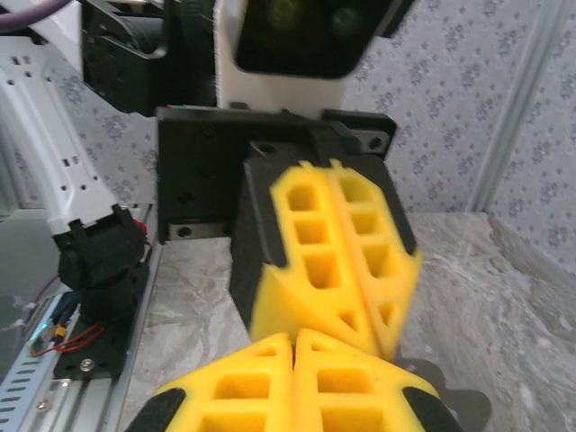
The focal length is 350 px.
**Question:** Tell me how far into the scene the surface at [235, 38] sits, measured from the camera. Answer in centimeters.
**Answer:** 10.6 centimeters, roughly.

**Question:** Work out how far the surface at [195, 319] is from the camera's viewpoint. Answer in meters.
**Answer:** Its depth is about 0.472 meters.

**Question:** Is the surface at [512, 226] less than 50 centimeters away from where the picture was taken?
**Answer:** no

